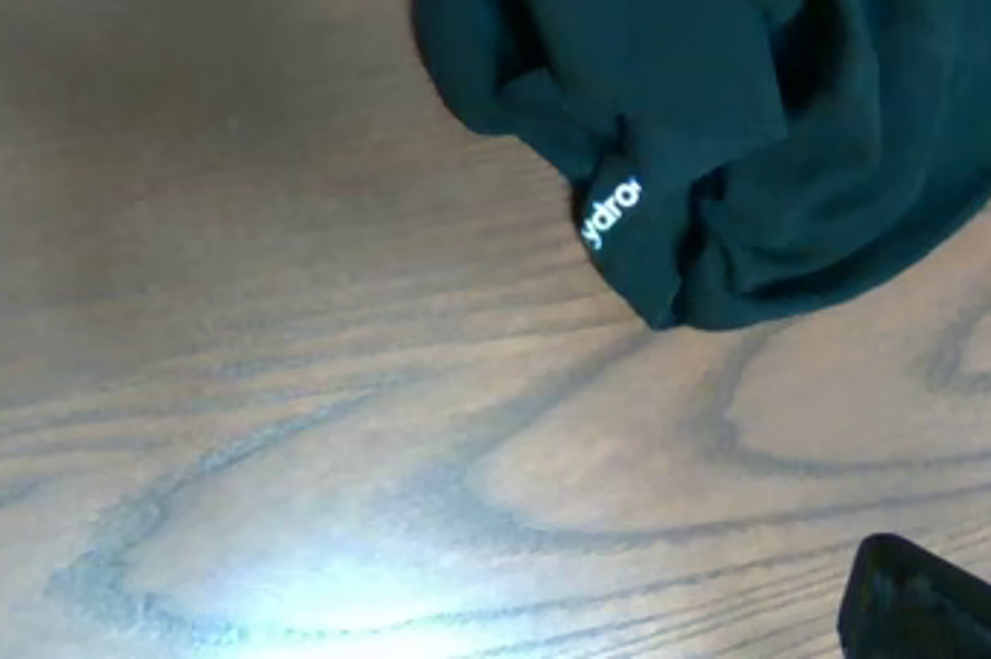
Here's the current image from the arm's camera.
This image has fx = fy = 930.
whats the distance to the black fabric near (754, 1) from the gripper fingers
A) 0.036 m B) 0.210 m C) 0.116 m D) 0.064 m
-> B
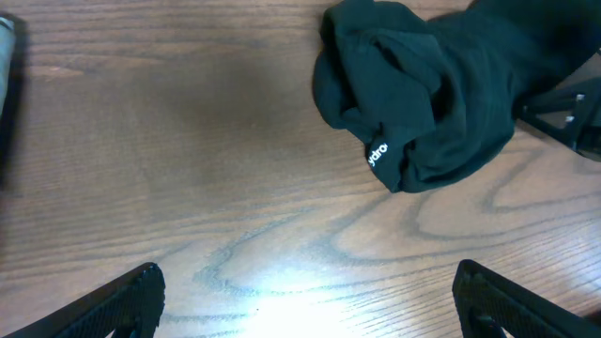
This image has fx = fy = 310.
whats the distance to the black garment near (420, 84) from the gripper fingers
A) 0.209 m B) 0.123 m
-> A
